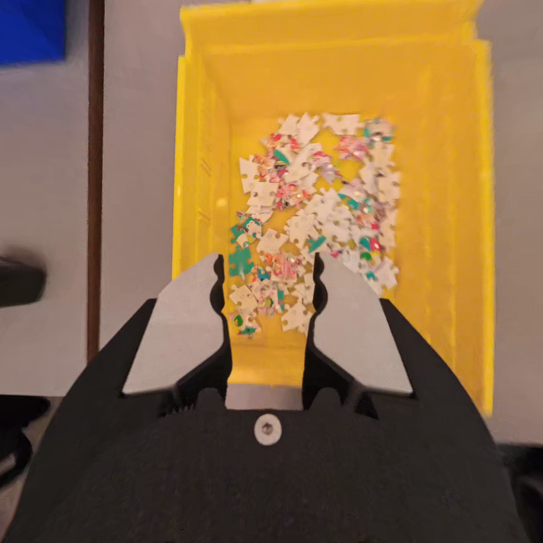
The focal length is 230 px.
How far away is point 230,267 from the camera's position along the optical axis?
0.845 ft

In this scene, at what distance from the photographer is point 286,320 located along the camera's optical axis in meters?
0.253

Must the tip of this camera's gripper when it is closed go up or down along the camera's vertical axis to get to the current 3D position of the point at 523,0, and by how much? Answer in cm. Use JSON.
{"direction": "up", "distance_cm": 28.7}

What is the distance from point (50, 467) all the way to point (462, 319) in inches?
8.32

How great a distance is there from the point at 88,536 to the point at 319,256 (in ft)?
0.364

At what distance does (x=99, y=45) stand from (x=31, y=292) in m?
0.327

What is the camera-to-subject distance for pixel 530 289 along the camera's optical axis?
0.787 ft

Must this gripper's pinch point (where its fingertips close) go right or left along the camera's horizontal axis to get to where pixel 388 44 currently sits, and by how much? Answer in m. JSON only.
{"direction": "right", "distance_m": 0.096}

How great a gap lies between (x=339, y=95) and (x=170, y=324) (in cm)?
26.9

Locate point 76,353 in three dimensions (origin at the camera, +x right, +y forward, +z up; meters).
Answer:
(-0.245, 0.285, -0.103)

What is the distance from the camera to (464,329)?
157 millimetres

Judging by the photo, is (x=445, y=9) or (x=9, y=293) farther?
(x=9, y=293)

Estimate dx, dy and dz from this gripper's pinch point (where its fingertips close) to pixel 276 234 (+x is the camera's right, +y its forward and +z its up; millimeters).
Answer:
(7, 113, 31)

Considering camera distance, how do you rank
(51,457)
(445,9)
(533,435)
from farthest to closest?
(533,435)
(445,9)
(51,457)

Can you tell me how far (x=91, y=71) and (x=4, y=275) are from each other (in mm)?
271

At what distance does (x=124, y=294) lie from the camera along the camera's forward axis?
27.1 centimetres

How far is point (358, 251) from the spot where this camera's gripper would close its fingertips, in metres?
0.138

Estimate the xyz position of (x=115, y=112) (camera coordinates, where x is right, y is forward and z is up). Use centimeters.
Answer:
(-19.0, 27.8, 19.4)

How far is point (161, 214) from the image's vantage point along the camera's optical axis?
0.271 metres

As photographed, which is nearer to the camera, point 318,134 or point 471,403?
point 471,403

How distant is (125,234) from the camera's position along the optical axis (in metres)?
0.273

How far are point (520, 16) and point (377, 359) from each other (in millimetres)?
428

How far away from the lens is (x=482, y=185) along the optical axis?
0.149 meters

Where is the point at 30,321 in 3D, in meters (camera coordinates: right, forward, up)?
(-0.308, 0.291, -0.064)

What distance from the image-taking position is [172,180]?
271 mm

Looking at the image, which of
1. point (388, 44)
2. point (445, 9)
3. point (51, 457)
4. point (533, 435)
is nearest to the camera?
point (51, 457)
